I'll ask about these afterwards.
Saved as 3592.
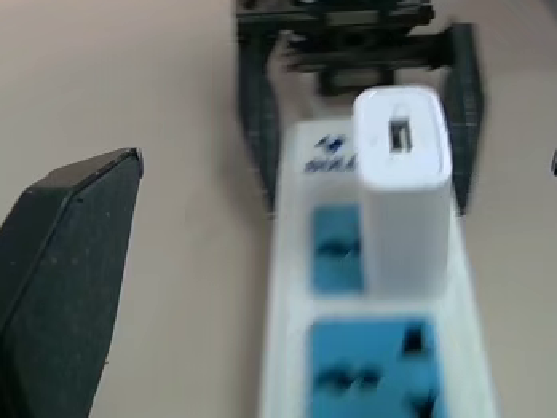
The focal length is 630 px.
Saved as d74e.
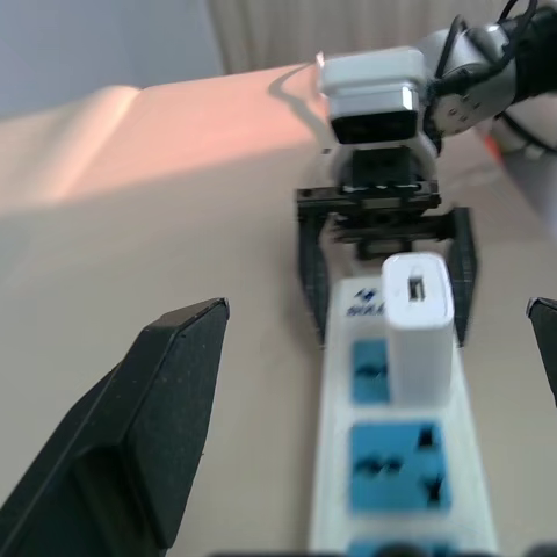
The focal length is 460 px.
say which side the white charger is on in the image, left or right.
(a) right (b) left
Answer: a
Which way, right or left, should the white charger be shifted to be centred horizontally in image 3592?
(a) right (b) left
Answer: b
